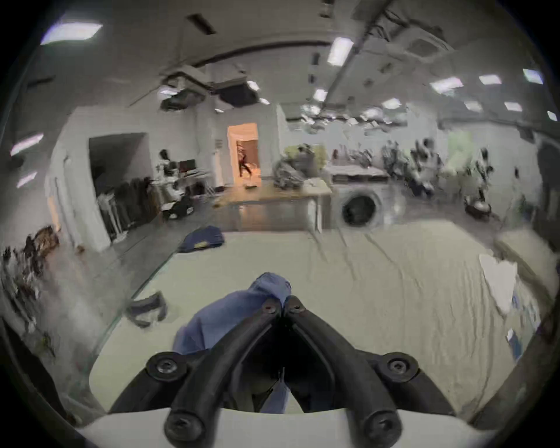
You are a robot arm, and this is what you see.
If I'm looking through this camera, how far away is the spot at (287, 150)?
about 701.8 centimeters
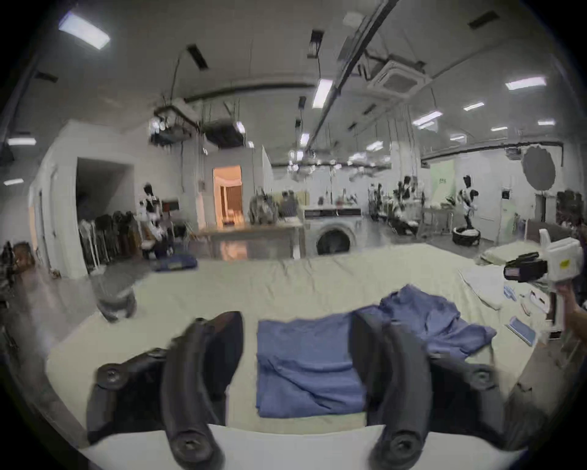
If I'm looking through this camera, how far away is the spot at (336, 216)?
about 162.4 centimeters
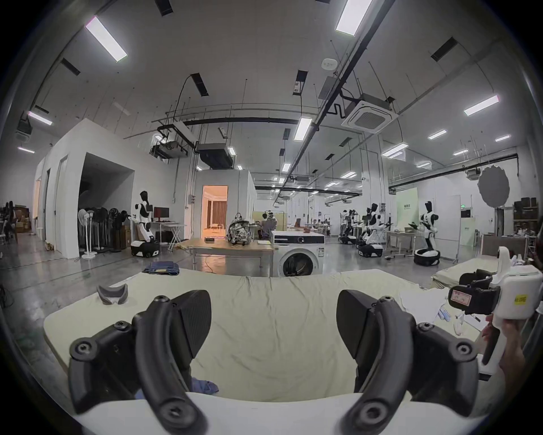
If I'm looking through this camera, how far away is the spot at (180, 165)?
about 581.5 centimeters
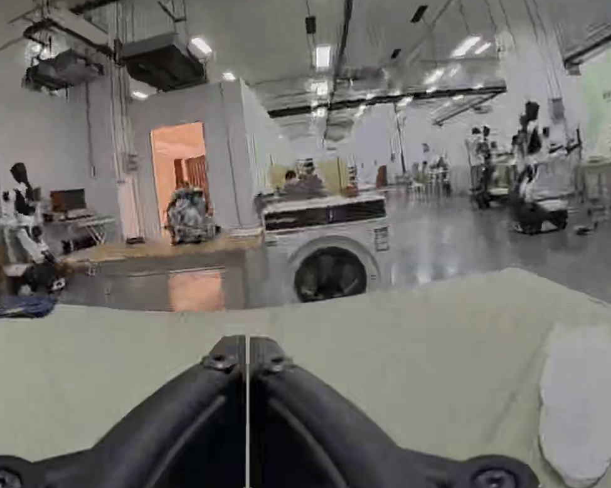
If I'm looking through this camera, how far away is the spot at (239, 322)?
about 106.8 centimeters
